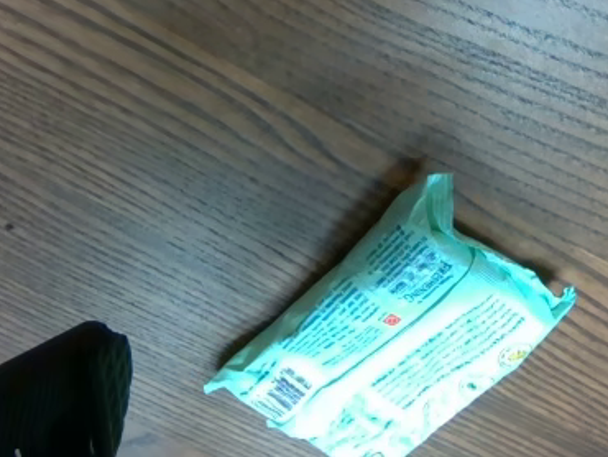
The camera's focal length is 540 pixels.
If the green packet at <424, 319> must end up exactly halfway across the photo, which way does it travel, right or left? left
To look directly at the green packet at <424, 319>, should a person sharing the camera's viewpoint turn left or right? right
